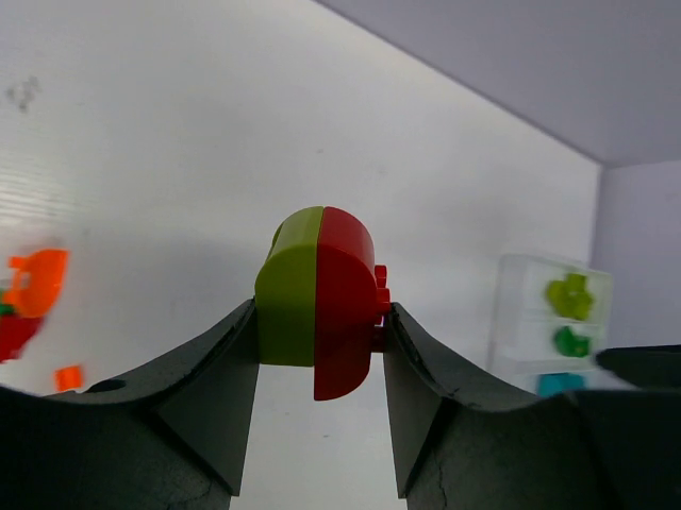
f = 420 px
I'm about to grab the lime green lego @ <287, 276>. How wide is it? A rough figure will do. Say it as you would aloud. Two centimetres.
Measure longest side of the lime green lego @ <287, 276>. A rough figure will do. Say it as you would aloud. Five centimetres.
How far away does the lime green lego @ <287, 276> sit from the point where this was shot? A rough figure will do. Say it as you would aloud. Thirteen centimetres.
